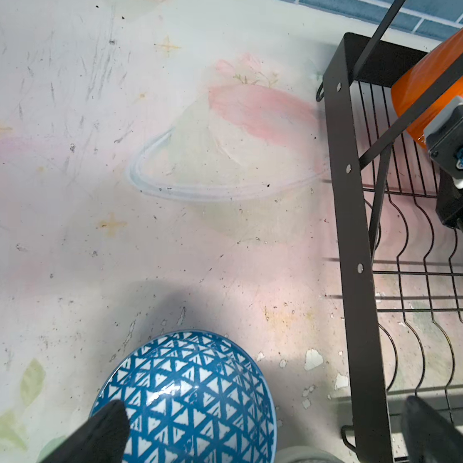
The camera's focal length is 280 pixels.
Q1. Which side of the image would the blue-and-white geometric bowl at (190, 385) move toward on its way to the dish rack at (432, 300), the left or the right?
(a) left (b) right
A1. (b)

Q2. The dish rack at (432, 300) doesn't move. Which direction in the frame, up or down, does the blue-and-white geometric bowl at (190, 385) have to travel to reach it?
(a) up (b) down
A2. (a)

